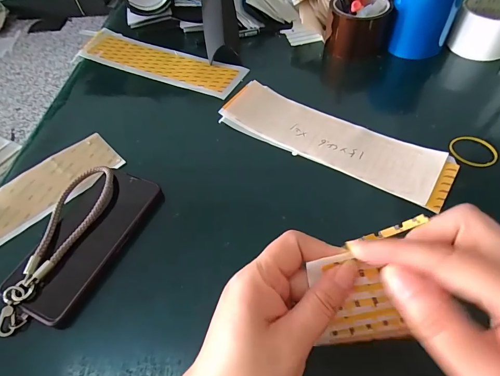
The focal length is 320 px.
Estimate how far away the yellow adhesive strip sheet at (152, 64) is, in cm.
53.1
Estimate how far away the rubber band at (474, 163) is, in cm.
38.0
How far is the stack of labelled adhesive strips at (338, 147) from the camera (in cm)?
40.3
